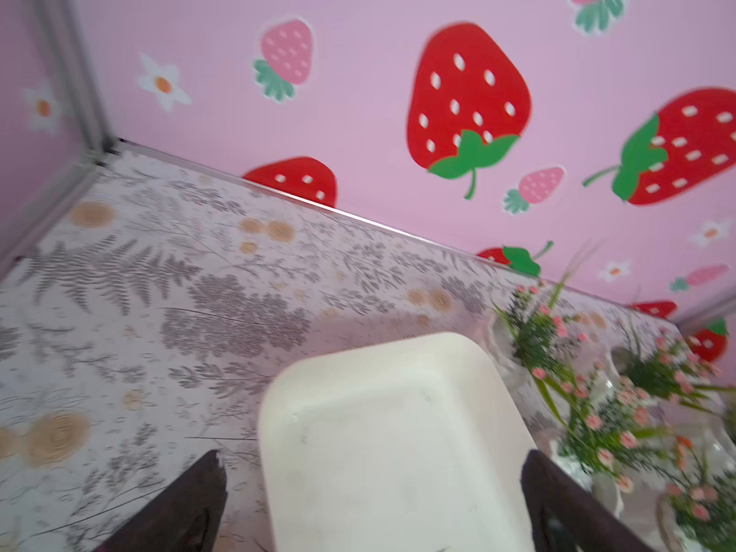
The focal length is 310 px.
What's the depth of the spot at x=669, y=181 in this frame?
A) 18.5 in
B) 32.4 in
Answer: A
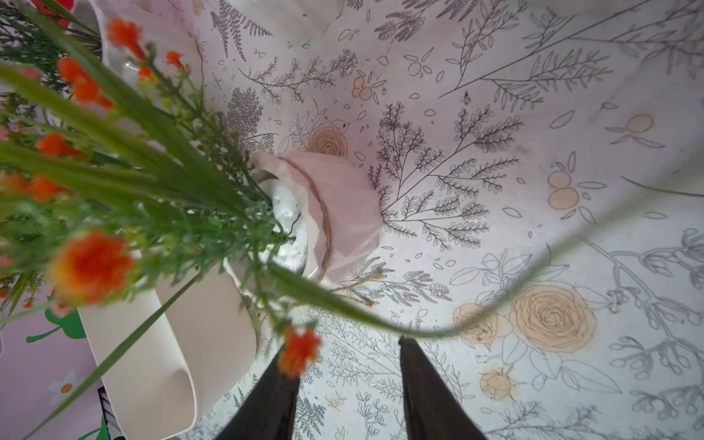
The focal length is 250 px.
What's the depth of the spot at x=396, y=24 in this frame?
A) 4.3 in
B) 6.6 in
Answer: B
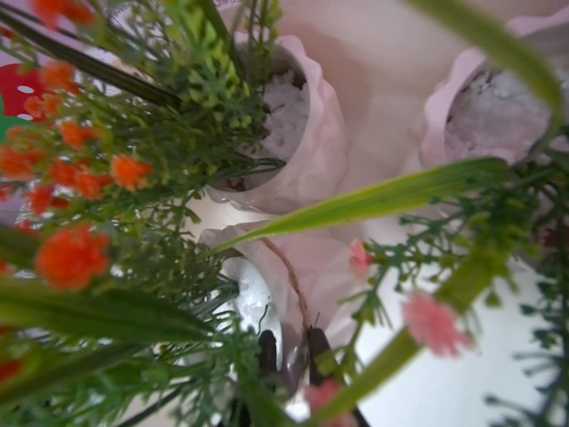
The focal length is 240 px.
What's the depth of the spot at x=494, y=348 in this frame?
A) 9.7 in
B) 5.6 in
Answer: B
